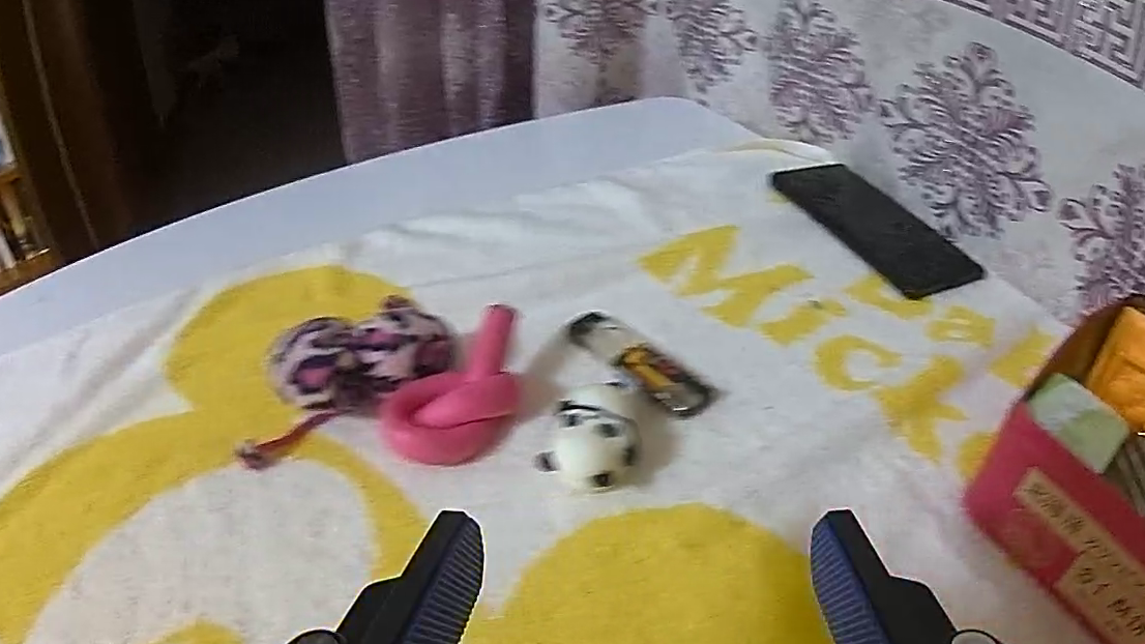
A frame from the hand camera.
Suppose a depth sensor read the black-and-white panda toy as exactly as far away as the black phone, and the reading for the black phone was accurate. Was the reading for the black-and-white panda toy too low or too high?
too high
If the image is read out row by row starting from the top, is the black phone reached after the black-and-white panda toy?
no
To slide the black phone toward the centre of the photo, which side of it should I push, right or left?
right
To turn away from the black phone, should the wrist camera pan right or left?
left
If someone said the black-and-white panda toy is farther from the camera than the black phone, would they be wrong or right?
wrong
